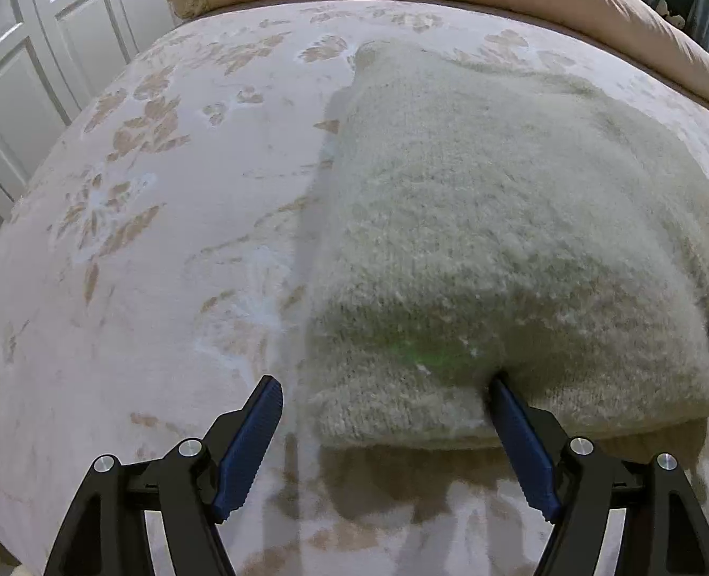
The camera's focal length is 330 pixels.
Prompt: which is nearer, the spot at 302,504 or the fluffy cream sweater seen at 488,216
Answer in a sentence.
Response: The fluffy cream sweater seen at 488,216 is nearer the lens.

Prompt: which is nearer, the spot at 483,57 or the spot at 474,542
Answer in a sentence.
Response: The spot at 474,542 is nearer the lens.

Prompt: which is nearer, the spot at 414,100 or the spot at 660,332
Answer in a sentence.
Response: The spot at 660,332 is nearer the lens.

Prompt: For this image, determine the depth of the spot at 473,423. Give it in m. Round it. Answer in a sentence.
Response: I'd say 0.10 m.

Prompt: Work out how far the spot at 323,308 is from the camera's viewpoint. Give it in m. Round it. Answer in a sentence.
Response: It's about 0.10 m away.

